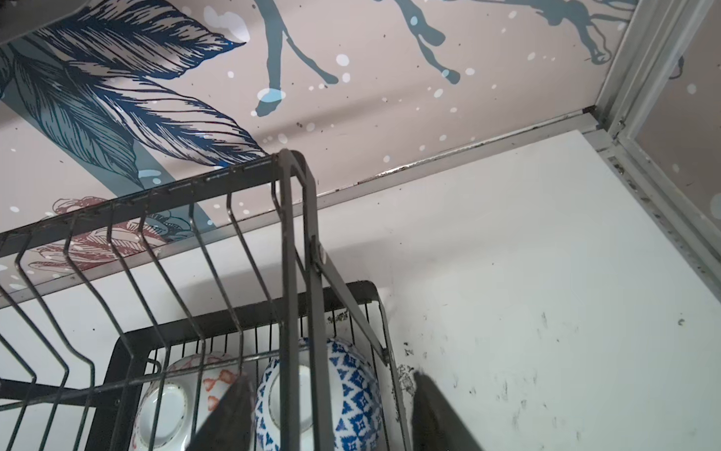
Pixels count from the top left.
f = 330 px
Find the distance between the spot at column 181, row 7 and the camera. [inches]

10.8in.

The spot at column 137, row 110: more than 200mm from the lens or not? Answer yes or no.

Yes.

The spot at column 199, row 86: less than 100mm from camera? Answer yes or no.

No.

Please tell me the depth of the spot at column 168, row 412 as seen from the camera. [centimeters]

28.1cm.

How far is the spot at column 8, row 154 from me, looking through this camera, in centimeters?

34.3cm.

